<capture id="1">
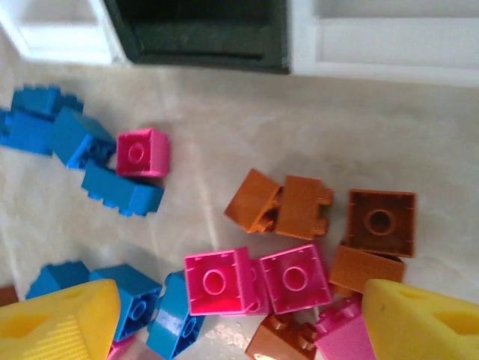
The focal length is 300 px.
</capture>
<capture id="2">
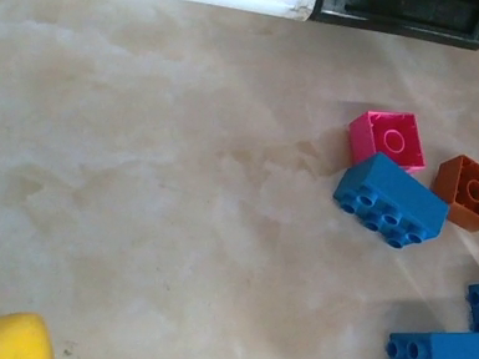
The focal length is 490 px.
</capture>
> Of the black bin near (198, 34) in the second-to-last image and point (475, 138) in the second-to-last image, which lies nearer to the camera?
Point (475, 138) in the second-to-last image
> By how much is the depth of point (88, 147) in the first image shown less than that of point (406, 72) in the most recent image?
79 millimeters
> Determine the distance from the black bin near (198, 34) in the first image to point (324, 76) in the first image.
84 millimeters
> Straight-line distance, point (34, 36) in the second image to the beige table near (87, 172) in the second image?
67 millimeters
